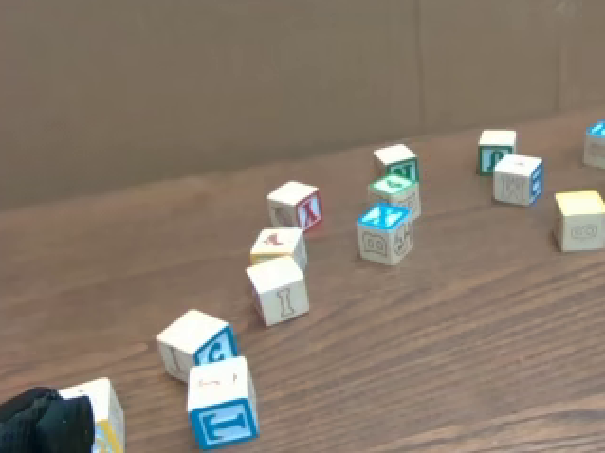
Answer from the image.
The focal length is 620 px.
please estimate depth for the lettered cube at pixel [224, 423]
1: 17.1 centimetres
2: 9.6 centimetres
3: 30.5 centimetres
4: 54.5 centimetres
Answer: 3: 30.5 centimetres
For a two-finger grasp, how wide is the white cube at pixel [279, 283]?
1: 3.2 centimetres
2: 6.6 centimetres
3: 13.9 centimetres
Answer: 1: 3.2 centimetres
Please work out how wide the lettered cube at pixel [224, 423] is.
1: 6.6 centimetres
2: 3.3 centimetres
Answer: 2: 3.3 centimetres
Find the depth of the white cube at pixel [279, 283].
1: 38.4 centimetres
2: 65.8 centimetres
3: 112.7 centimetres
4: 192.9 centimetres
Answer: 1: 38.4 centimetres
